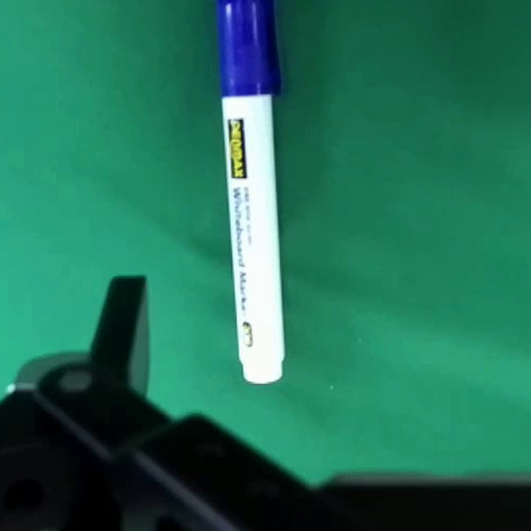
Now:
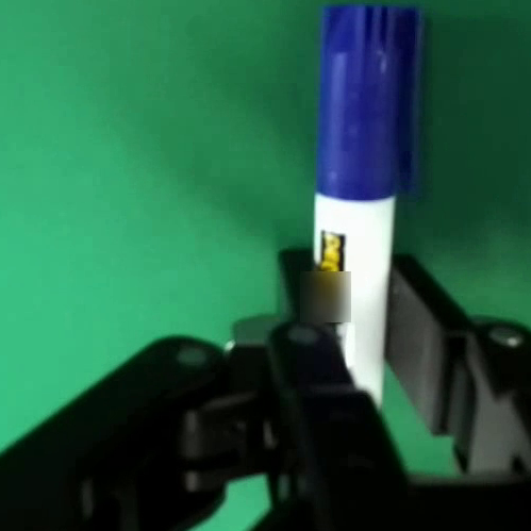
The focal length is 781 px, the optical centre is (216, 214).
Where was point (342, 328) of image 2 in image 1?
moved
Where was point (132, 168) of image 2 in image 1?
[35, 153]
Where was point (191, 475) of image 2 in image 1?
on the gripper
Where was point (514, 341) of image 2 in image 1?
on the gripper
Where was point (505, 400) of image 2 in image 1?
on the gripper
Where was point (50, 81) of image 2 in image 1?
out of view
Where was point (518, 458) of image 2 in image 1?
on the gripper
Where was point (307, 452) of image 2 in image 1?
on the gripper
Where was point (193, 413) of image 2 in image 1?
on the gripper
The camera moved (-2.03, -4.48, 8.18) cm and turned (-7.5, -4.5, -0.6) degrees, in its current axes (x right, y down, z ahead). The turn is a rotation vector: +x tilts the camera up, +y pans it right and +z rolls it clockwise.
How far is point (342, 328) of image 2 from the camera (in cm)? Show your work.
Match in image 1: it moved, so can't triangulate
Depth by eye ≈ 16.0 cm
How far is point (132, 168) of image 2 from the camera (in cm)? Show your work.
Match in image 1: (35, 153)
Lens distortion: small
With the camera's turn undone = (35, 153) rotated by (7.5, 4.5, 0.6) degrees = (97, 49)
Parallax in y = 49 - 168 = -119 px
Pixels from centre = 49 - 214 = -165 px
Depth = (focal length × move down - pixels from centre × move ahead) / parallax = (781 × (-4.48) - (-165) × 8.18) / (-119) = (-3498.88 - (-1349.7)) / (-119) = -2149.18 / (-119) = 18.1 cm
